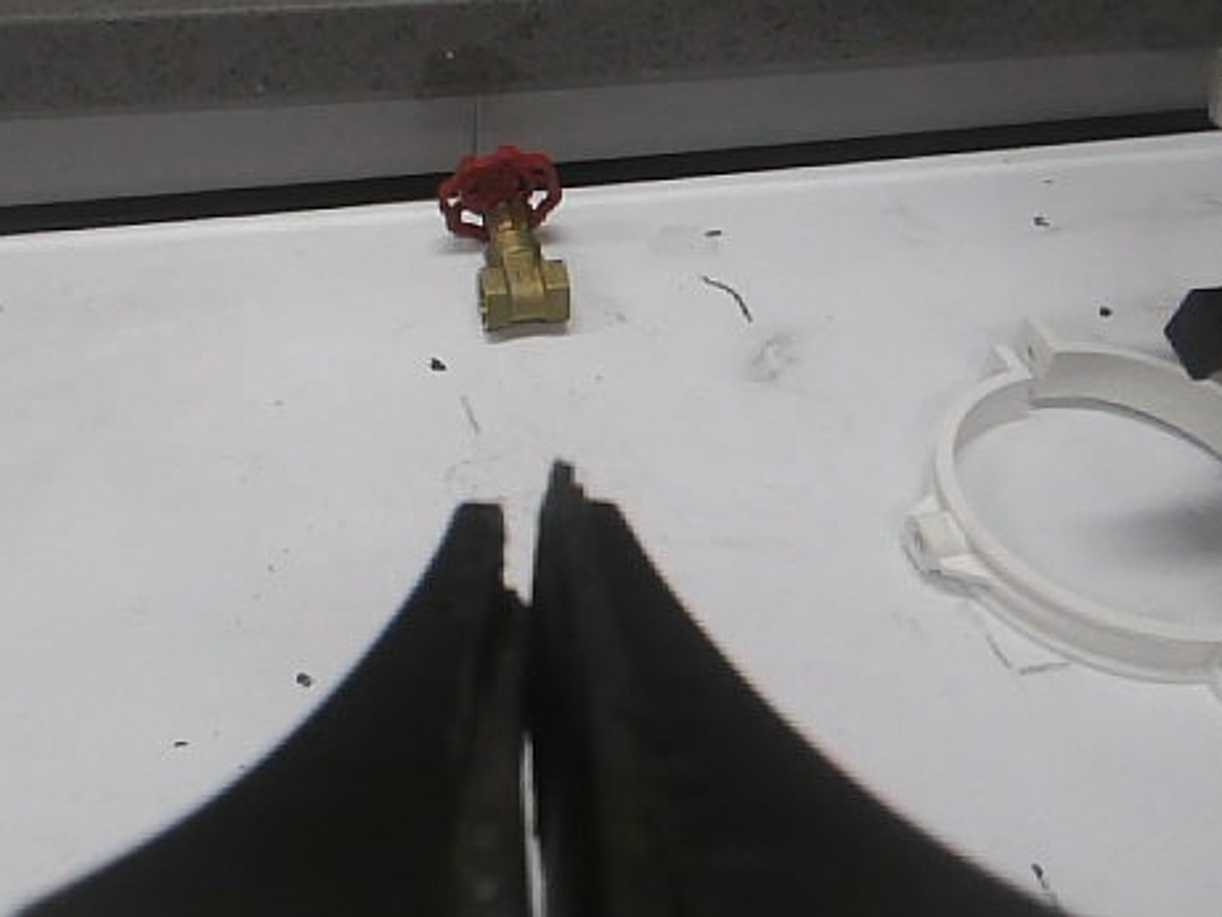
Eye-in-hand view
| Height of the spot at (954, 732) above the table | 0.0 cm |
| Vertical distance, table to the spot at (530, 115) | 3.5 cm |
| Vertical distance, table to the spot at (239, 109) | 4.8 cm |
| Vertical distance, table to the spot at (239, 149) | 2.7 cm |
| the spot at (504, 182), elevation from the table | 3.6 cm |
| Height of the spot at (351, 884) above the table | 26.0 cm |
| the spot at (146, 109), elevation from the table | 5.2 cm |
